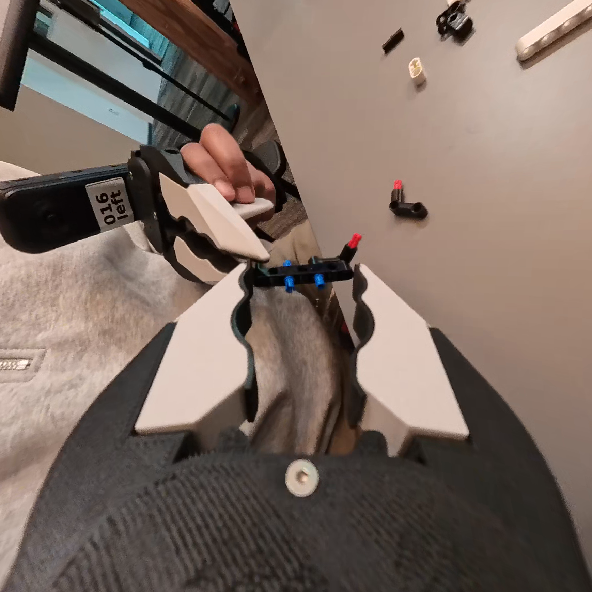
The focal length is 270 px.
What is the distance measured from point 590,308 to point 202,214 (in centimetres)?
18.8

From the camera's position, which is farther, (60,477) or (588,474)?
(588,474)

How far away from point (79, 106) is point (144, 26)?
241.8cm

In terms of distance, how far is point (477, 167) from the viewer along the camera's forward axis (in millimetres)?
149

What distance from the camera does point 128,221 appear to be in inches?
9.18

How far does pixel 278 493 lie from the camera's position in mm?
49

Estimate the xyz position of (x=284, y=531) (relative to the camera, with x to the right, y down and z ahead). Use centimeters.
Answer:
(-0.2, 3.7, 4.5)

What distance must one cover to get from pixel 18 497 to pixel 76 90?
15.387 feet

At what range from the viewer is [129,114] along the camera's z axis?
11.854ft

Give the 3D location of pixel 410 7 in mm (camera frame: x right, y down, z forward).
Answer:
(87, -217, 197)

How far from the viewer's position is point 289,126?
0.935 feet

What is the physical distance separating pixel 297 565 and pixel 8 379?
23.3cm

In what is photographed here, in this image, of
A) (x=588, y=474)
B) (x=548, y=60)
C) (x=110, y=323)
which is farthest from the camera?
(x=110, y=323)

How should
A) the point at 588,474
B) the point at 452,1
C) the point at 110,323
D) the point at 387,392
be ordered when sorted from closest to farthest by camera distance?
1. the point at 387,392
2. the point at 588,474
3. the point at 452,1
4. the point at 110,323

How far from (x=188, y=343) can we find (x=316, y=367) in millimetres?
199

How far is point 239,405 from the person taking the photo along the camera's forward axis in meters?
0.07

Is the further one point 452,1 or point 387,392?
point 452,1

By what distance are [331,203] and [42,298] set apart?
233 millimetres

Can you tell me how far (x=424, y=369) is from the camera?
0.247 feet

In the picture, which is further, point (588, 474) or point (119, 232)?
point (119, 232)

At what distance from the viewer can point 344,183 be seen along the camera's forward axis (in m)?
0.22

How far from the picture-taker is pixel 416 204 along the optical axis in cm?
16.4

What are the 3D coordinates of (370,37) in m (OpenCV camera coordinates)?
(0.063, -0.216, 0.221)
